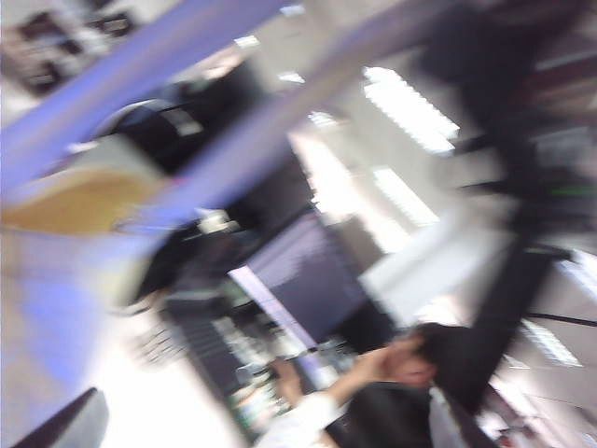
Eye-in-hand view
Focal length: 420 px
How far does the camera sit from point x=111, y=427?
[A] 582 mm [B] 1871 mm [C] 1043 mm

[A]

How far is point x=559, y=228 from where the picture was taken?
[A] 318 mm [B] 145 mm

[A]

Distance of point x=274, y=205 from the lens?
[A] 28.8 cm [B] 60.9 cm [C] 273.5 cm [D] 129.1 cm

[D]

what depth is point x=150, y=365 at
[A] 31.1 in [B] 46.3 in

[A]

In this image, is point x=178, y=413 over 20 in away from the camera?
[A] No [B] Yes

[B]

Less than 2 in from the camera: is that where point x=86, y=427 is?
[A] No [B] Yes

[A]

